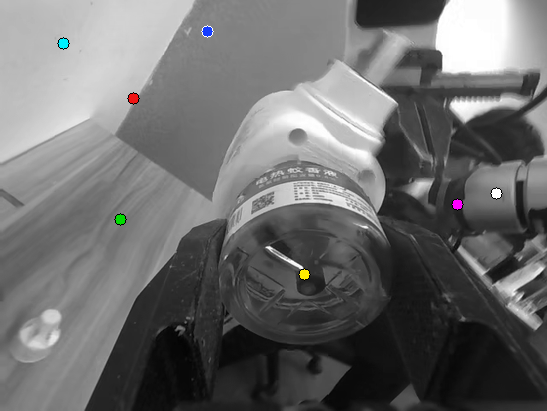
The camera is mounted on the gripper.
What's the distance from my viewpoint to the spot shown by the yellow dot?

About 0.081 m

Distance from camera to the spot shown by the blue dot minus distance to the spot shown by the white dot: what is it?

About 0.359 m

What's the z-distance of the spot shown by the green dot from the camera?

About 0.414 m

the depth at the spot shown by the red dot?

About 0.669 m

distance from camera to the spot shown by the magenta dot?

About 0.288 m

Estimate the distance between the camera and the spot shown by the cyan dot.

About 0.312 m

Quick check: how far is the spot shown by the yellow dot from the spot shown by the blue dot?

About 0.657 m

